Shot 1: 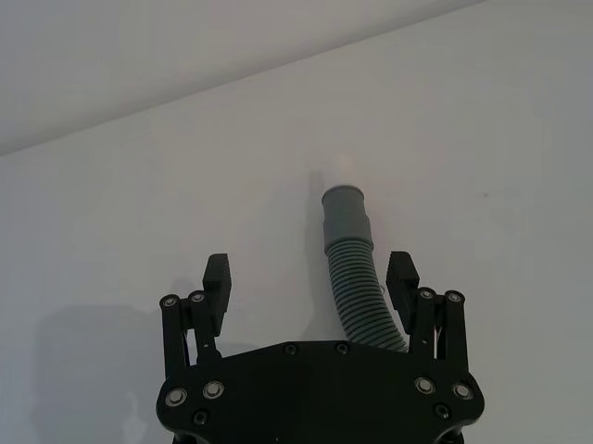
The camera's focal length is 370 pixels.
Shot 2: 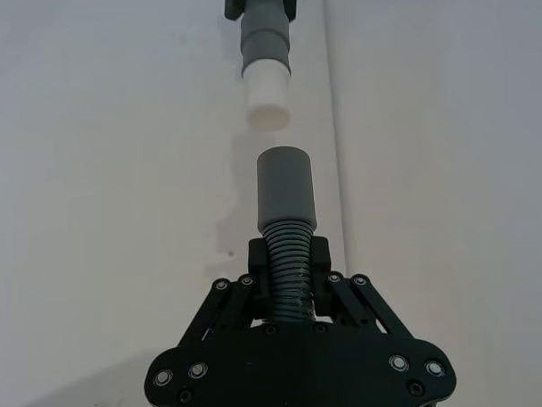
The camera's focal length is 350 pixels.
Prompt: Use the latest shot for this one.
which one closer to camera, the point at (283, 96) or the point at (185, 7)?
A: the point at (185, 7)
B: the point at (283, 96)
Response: B

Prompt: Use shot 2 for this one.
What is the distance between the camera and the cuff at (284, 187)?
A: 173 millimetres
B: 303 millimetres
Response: A

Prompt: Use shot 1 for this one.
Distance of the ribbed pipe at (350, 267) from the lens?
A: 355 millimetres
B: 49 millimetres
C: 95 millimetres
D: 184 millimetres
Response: D

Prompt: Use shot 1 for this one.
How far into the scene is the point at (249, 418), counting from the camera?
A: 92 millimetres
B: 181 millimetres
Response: A

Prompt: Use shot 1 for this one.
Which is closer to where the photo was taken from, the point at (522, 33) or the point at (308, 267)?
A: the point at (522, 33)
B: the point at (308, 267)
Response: B

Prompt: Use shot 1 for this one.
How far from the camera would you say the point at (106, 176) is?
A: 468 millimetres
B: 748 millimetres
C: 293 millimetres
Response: C

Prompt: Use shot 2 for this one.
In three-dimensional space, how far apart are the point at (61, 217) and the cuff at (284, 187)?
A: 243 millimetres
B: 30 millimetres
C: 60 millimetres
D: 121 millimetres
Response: A

